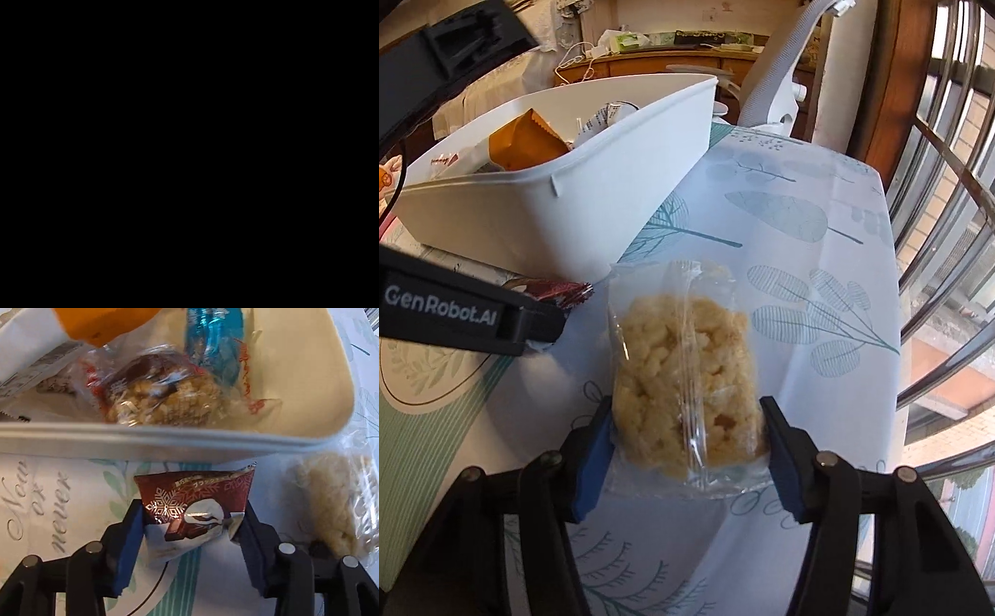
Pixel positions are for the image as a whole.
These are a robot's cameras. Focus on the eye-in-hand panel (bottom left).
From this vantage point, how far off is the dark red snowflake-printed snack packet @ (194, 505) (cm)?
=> 9.8
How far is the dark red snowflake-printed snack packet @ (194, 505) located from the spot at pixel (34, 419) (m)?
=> 0.103
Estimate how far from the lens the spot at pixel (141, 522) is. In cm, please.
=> 9.9
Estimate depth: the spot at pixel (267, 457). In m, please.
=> 0.118
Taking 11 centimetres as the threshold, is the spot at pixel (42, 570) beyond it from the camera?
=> No
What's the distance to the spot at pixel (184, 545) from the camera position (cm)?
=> 9.9
